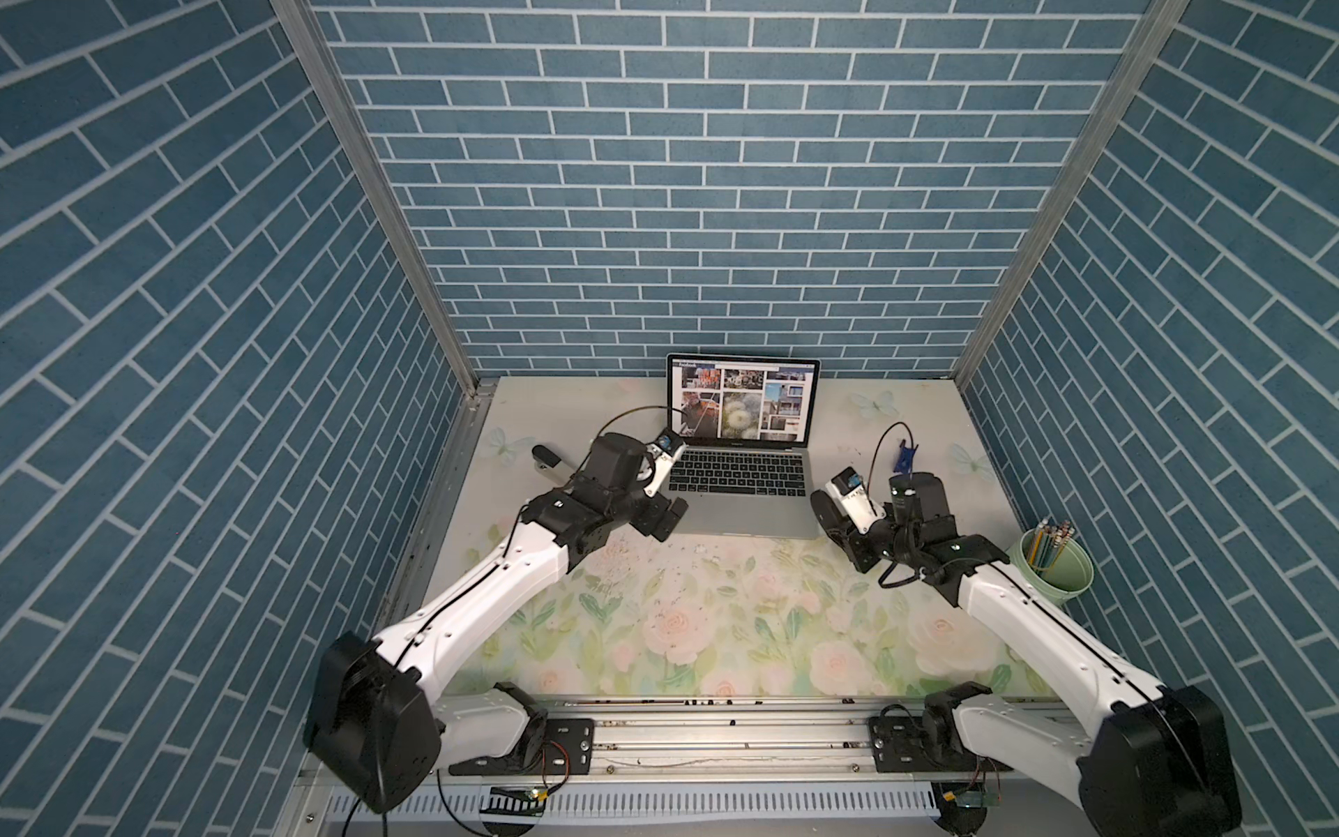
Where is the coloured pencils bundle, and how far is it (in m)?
(1049, 539), 0.781 m
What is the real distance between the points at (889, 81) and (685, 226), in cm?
39.4
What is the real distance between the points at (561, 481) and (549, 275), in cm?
41.9
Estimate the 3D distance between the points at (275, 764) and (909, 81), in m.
1.327
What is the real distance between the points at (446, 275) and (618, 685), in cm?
84.8
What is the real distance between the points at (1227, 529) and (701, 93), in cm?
92.9
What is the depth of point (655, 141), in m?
0.847
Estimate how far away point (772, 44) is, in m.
0.744
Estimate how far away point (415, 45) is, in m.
0.752
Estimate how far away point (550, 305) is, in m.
1.109
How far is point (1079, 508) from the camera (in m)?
0.884
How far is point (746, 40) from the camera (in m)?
0.741
